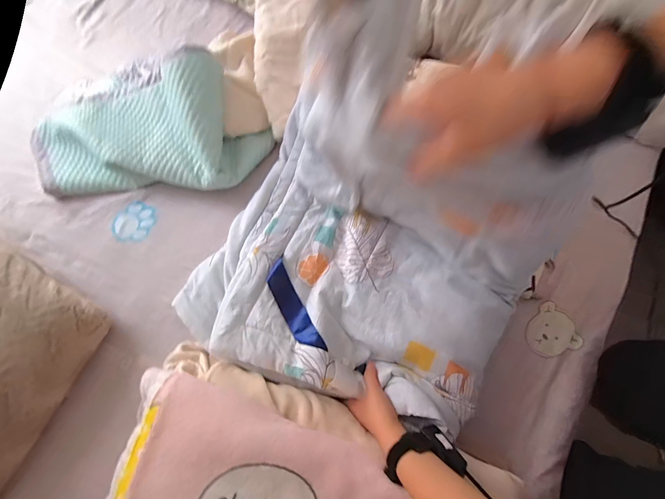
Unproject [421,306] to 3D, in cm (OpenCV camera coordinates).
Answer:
(15.0, 9.7, 59.6)

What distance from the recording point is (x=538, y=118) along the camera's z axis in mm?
269

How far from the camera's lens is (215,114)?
743 millimetres

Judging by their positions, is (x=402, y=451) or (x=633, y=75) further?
(x=402, y=451)

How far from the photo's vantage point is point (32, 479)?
0.61 metres

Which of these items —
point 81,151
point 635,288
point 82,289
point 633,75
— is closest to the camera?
point 633,75

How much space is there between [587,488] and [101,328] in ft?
2.77

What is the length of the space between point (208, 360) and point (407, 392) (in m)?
0.34

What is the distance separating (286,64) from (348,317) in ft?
1.84

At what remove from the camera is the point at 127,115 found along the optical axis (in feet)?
2.60

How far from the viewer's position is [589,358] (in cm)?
65.5

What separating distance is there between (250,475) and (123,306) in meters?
0.44

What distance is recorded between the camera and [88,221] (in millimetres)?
786

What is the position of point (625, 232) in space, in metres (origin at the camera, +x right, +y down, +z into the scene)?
(0.627, -0.036, 0.754)

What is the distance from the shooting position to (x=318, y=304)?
0.60 meters

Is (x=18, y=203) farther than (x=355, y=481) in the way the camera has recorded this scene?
Yes

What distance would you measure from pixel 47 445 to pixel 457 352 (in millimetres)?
728

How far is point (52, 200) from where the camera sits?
0.81m

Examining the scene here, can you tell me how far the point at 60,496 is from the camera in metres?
0.59

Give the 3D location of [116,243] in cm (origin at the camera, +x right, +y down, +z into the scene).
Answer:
(-47.0, -1.3, 76.9)

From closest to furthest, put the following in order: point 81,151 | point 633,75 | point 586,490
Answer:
point 633,75
point 586,490
point 81,151

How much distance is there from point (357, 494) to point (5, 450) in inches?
22.76
